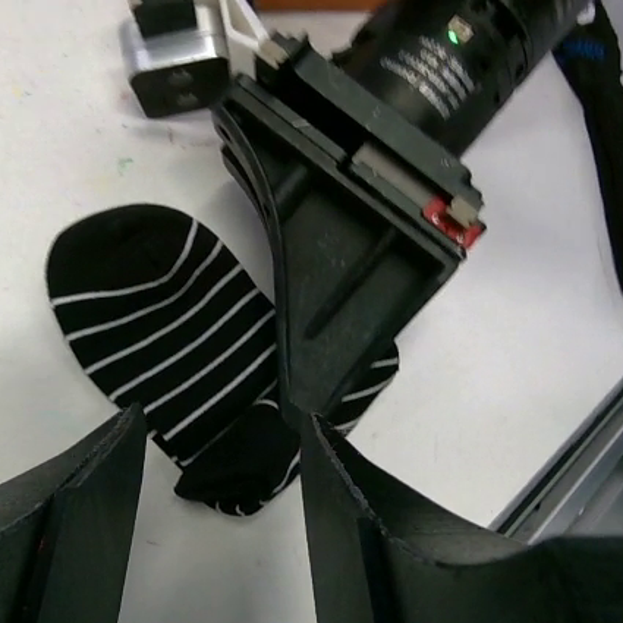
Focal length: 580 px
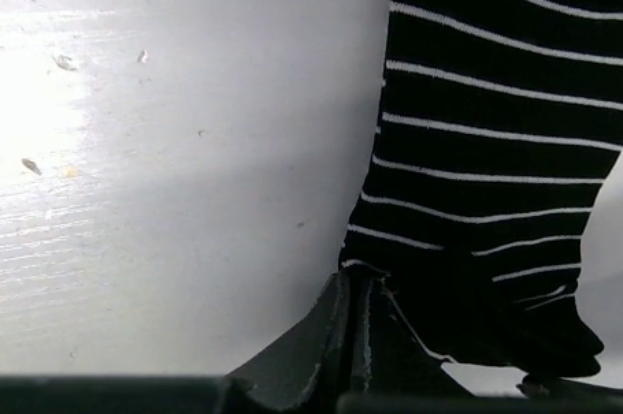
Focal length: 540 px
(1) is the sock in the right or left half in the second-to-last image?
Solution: left
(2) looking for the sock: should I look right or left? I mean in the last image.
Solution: right
